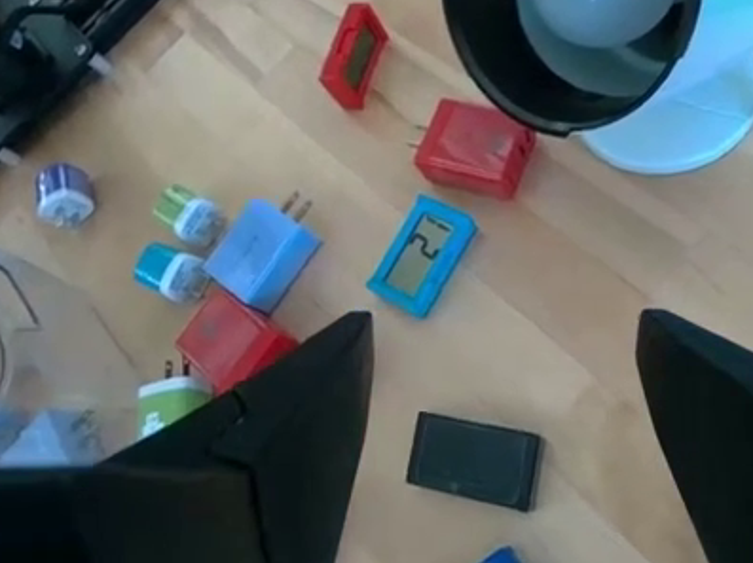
Question: I'm about to grab the black block seen at (477,461). How wide is it? Tell me briefly.
Answer: Around 35 mm, I'd say.

Question: The black block seen at (477,461): how long? Tell me briefly.
Answer: I make the black block seen at (477,461) about 62 mm.

